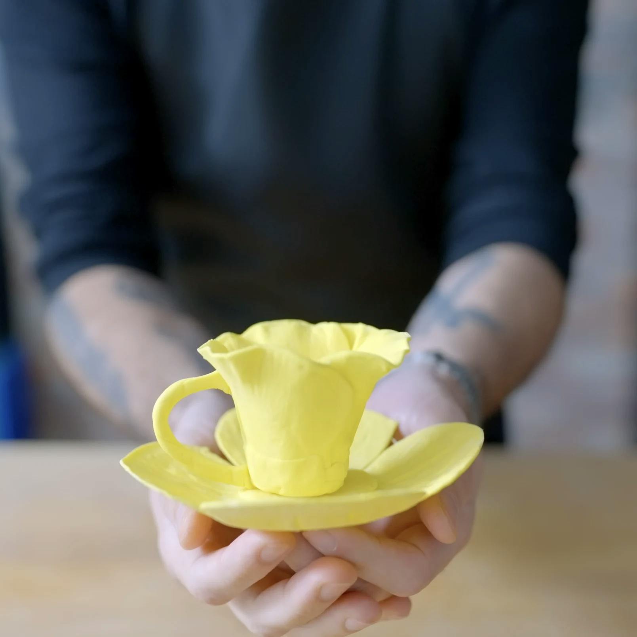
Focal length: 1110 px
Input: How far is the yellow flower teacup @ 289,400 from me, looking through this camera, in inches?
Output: 18.0
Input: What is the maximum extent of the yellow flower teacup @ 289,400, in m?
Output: 0.110
